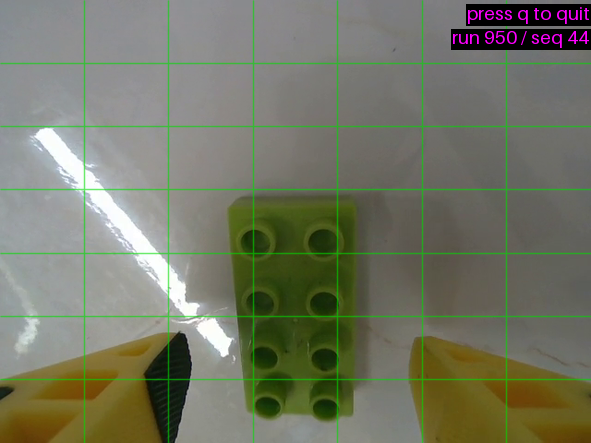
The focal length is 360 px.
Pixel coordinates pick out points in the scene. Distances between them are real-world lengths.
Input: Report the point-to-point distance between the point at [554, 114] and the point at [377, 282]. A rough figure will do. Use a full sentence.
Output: The point at [554, 114] and the point at [377, 282] sit about 59 mm from each other.
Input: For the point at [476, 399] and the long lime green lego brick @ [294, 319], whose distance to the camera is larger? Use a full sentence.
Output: Measured from the camera, the farther of the point at [476, 399] and the long lime green lego brick @ [294, 319] is the long lime green lego brick @ [294, 319].
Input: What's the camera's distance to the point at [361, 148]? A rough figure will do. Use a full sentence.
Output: From the viewpoint of this photo, the point at [361, 148] is 91 mm away.
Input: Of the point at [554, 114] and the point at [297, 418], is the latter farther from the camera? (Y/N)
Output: Y
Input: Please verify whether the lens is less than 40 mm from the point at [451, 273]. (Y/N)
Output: N
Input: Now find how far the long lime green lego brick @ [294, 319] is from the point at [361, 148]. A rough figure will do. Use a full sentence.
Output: Taking depth into account, the point at [361, 148] and the long lime green lego brick @ [294, 319] are 47 mm apart.
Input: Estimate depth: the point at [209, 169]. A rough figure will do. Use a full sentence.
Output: In this image, the depth of the point at [209, 169] is roughly 96 mm.
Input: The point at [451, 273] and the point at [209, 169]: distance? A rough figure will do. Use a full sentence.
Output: The vector from the point at [451, 273] to the point at [209, 169] has a length of 71 mm.
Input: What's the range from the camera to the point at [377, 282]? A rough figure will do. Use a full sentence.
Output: Measured from the camera, the point at [377, 282] is 101 mm away.
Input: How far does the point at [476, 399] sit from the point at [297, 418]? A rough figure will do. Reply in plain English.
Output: Straight-line distance, the point at [297, 418] to the point at [476, 399]: 72 mm.
